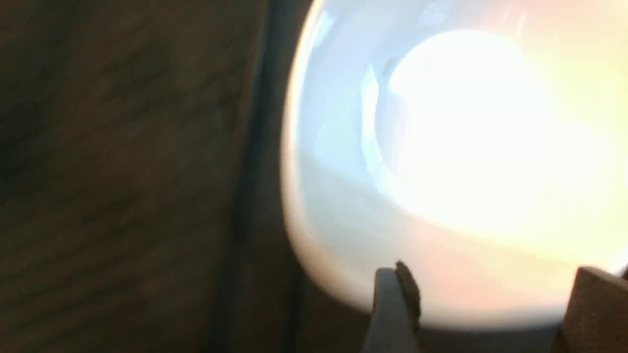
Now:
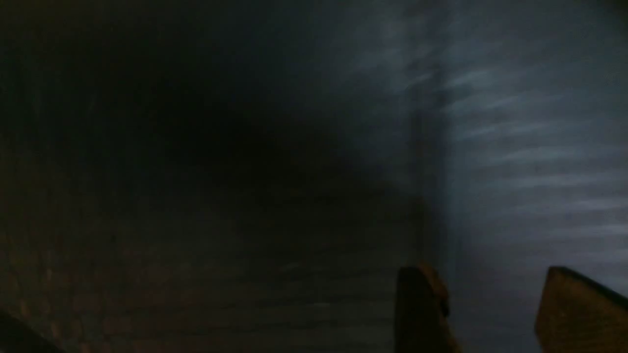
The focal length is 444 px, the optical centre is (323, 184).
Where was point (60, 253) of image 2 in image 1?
out of view
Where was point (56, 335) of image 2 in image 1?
out of view
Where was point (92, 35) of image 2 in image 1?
out of view
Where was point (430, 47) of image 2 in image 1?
out of view
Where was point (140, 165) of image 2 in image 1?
out of view
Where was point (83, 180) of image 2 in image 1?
out of view
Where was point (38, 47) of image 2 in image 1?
out of view
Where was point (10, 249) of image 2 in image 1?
out of view
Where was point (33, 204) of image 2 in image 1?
out of view
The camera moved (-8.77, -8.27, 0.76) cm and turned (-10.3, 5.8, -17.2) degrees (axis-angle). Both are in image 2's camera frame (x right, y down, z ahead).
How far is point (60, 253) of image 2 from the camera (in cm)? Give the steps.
Same point in image 1: out of view, so can't triangulate
Estimated depth ≈ 17.5 cm
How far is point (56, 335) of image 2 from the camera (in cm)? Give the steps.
Same point in image 1: out of view, so can't triangulate
Estimated depth ≈ 18.0 cm
